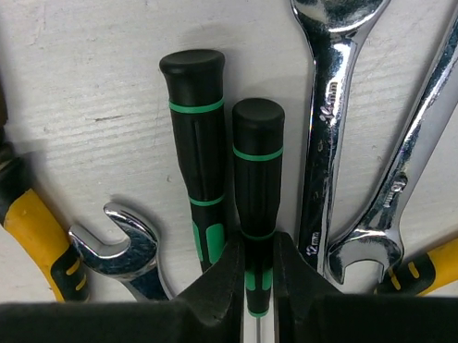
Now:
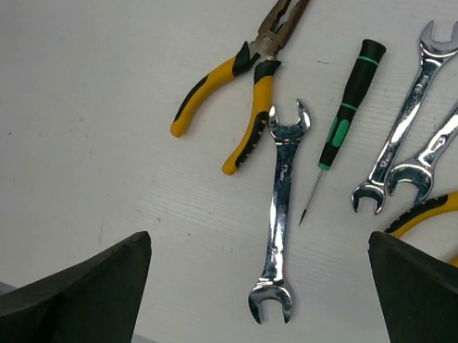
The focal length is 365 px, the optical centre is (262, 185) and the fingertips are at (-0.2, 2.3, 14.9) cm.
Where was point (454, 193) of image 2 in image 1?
[441, 249]
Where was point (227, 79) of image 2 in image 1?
out of view
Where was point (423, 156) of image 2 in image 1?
[374, 222]
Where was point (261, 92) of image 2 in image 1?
[27, 235]
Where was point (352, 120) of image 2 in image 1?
[224, 216]
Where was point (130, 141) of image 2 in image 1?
out of view
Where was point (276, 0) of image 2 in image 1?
out of view
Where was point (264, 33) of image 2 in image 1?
out of view
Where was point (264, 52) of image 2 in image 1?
out of view
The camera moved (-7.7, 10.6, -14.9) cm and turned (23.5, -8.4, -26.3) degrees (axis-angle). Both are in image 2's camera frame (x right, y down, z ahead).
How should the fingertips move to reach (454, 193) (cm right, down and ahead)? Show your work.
Match in image 1: (441, 249)
Lens distortion: small
With the camera's turn undone = (441, 249) rotated by (-23.5, 8.4, 26.3) degrees = (461, 560)
Parallax in y = 560 - 193 = 367 px
Pixels from centre = 560 - 185 = 375 px
Depth = (focal length * move down - pixels from centre * move ahead) / parallax = (365 * 10.6 - 375 * (-14.9)) / 367 = (3869 - (-5587.5)) / 367 = 9456.5 / 367 = 25.8 cm
Right of the camera = (x - centre x) * depth / focal length = (454 - 262) * 25.8 / 365 = 13.6 cm
Down from the camera = (y - centre y) * depth / focal length = (193 - 185) * 25.8 / 365 = 0.6 cm
From the fingertips = (right, down, depth) - fingertips = (13.6, 0.6, 25.8) - (-0.2, 2.3, 14.9) = (13.8, -1.7, 10.9) cm
Is that point where the fingertips would close? no
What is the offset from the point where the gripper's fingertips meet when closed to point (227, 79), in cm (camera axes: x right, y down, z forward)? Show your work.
Match in image 1: out of view, so can't triangulate
Depth: about 29.2 cm
Right of the camera = (x - centre x) * depth / focal length = (227 - 262) * 29.2 / 365 = -2.8 cm
Down from the camera = (y - centre y) * depth / focal length = (79 - 185) * 29.2 / 365 = -8.5 cm
From the fingertips = (right, down, depth) - fingertips = (-2.8, -8.5, 29.2) - (-0.2, 2.3, 14.9) = (-2.6, -10.8, 14.3) cm
Is that point where the fingertips would close? no
